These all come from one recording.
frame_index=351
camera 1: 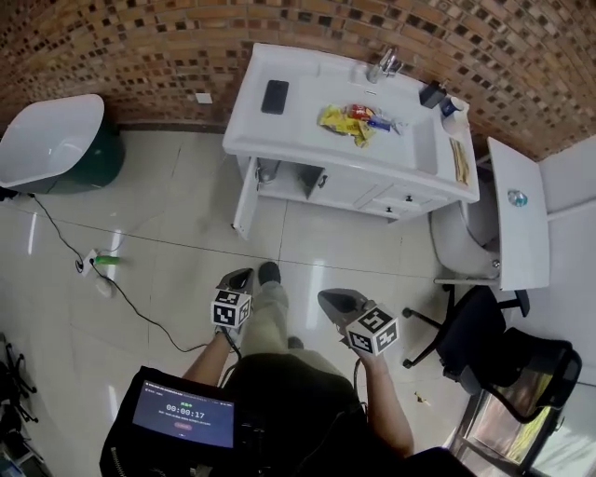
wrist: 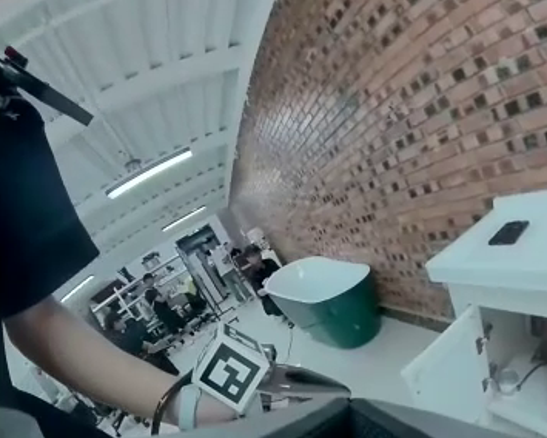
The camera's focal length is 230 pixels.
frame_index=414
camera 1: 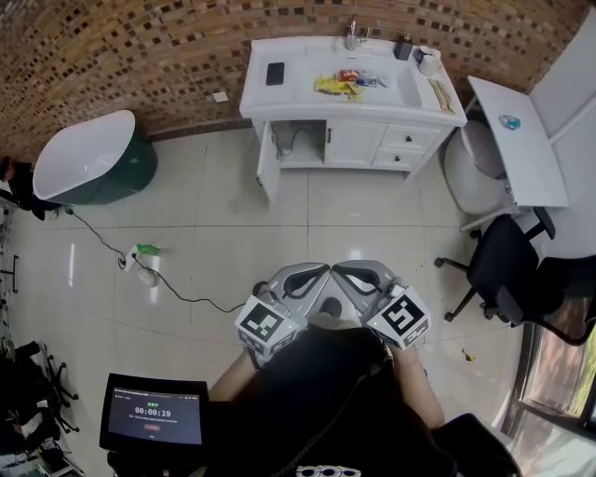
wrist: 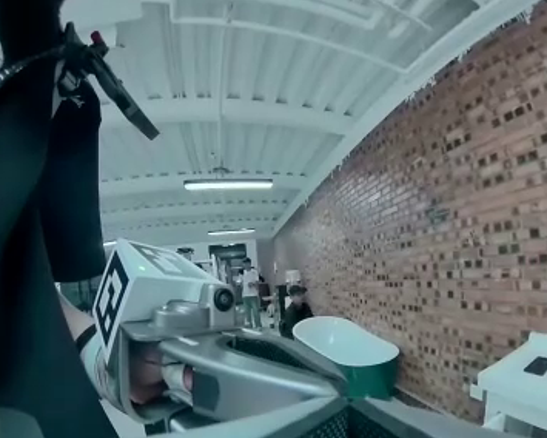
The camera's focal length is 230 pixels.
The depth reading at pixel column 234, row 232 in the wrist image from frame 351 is 22.4 feet.
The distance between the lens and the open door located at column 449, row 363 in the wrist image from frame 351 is 1.2 feet.
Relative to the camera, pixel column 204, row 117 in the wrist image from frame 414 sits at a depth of 8.1 feet.
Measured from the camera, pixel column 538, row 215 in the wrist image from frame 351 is 1.3 feet away.
